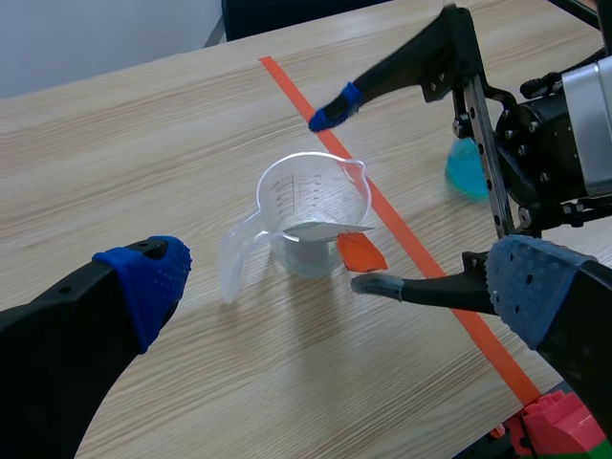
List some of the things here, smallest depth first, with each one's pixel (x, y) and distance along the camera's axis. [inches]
orange tape strip: [523, 387]; 12.3 in
clear plastic measuring cup: [297, 189]; 14.1 in

